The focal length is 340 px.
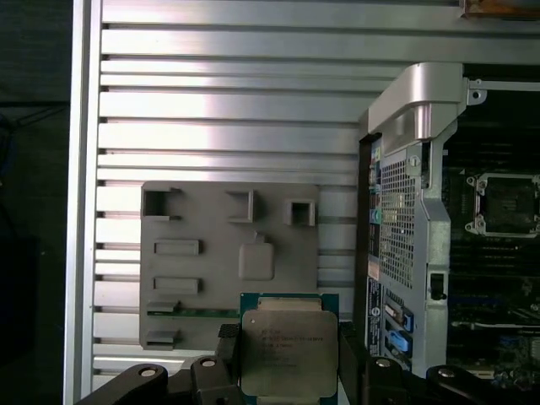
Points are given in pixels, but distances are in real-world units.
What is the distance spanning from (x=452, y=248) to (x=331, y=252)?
14.3 centimetres

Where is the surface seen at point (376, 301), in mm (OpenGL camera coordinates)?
(130, -114, -399)

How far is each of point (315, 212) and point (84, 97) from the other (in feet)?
1.08

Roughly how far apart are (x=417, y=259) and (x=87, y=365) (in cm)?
41.3

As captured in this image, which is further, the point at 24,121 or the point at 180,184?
the point at 24,121

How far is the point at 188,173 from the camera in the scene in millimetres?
421

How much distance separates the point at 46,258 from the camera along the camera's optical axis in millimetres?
1270

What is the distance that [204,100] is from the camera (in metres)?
0.42

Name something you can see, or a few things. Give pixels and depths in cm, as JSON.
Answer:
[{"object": "cpu", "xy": [287, 350], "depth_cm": 14.8}, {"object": "fixture plate", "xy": [228, 253], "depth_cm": 41.2}]

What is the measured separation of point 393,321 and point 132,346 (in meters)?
0.32

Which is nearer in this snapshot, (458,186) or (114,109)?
(458,186)

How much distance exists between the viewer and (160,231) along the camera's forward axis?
0.41 metres

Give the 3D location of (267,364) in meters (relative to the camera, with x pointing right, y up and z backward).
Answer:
(0.000, -0.070, -0.147)

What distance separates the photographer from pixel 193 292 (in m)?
0.40

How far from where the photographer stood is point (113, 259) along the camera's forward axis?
42.1 cm

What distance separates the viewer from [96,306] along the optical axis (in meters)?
0.42

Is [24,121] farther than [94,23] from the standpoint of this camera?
Yes

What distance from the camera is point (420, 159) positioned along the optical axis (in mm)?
263
